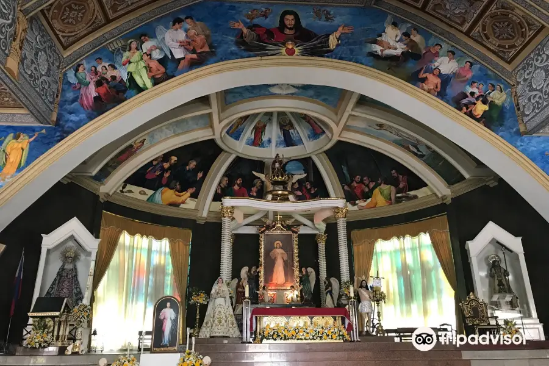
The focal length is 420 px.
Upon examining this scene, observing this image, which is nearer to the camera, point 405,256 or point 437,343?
point 437,343

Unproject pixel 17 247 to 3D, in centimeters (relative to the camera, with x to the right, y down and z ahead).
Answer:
(-625, 156, 1009)

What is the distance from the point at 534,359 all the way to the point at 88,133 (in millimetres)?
9747

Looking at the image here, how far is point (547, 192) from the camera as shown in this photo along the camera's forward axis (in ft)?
28.1

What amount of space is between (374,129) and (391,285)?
566cm

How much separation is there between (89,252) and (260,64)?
7127 millimetres

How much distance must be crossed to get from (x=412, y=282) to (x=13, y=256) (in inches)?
472

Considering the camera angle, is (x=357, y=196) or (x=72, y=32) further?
(x=357, y=196)

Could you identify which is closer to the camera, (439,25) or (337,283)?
(439,25)

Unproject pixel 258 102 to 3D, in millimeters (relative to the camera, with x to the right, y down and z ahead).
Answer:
(-473, -2456, 12617)

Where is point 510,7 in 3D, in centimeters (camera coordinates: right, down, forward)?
(444, -330, 780)

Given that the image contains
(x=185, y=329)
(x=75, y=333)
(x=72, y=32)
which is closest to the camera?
(x=72, y=32)

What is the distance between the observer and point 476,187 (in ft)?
41.7

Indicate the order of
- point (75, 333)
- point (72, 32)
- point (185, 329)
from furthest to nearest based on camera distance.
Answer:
point (185, 329), point (75, 333), point (72, 32)

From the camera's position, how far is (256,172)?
1619 cm

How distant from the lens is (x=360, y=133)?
13750mm

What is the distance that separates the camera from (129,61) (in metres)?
8.92

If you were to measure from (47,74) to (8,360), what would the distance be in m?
5.32

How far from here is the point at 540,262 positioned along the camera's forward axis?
36.4ft

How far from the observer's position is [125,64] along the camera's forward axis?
351 inches

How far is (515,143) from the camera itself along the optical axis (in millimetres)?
8711

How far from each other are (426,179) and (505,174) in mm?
4790

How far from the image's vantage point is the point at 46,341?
8688 mm
